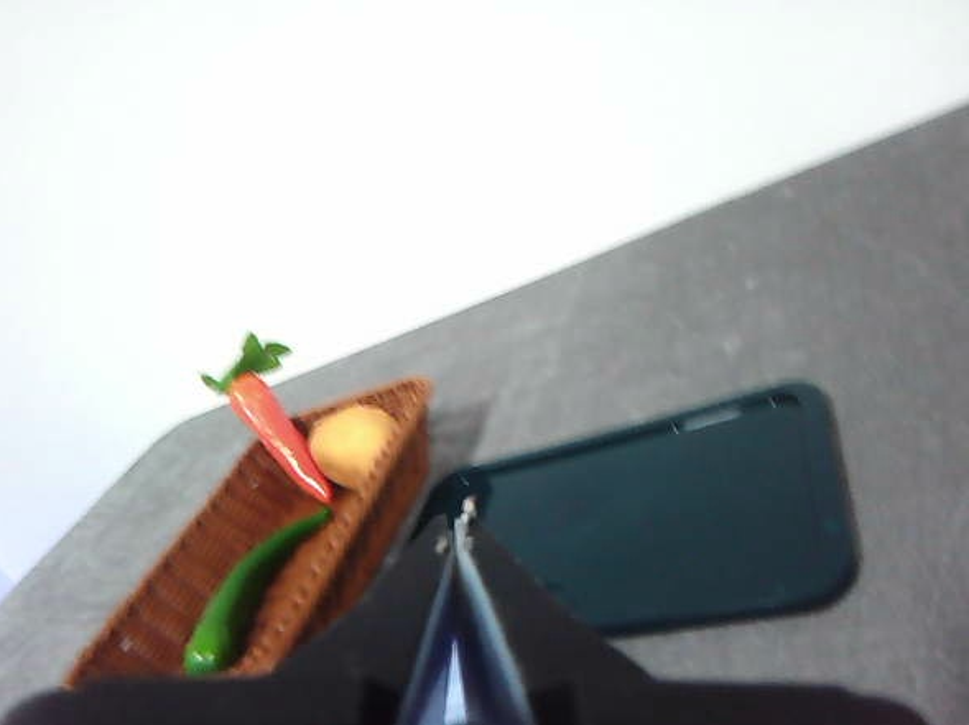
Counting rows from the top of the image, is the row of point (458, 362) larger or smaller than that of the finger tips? smaller
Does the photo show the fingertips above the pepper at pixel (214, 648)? yes
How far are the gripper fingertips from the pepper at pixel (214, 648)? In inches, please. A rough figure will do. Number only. 16
